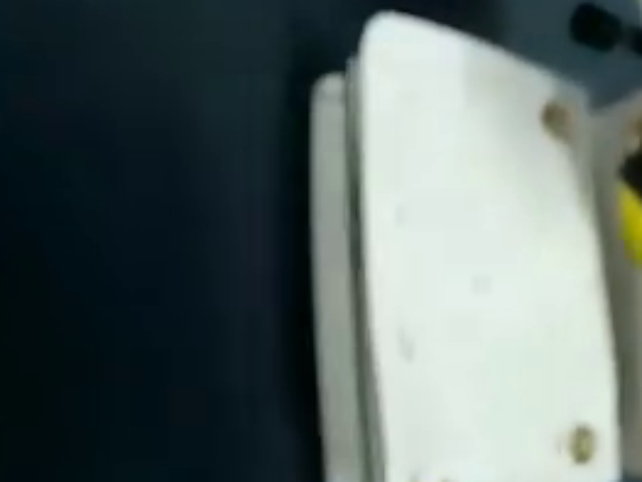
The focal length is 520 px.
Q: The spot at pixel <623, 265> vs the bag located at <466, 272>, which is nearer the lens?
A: The bag located at <466, 272>.
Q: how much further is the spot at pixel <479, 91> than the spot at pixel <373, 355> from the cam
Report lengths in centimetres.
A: 4.5 centimetres.
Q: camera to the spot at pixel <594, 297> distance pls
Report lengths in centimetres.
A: 21.1 centimetres.
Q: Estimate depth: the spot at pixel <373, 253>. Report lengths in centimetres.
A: 17.0 centimetres.
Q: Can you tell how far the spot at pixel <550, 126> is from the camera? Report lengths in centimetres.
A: 22.3 centimetres.
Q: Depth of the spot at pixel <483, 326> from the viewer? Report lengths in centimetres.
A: 18.3 centimetres.
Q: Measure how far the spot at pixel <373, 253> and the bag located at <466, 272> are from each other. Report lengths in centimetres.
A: 3.9 centimetres.
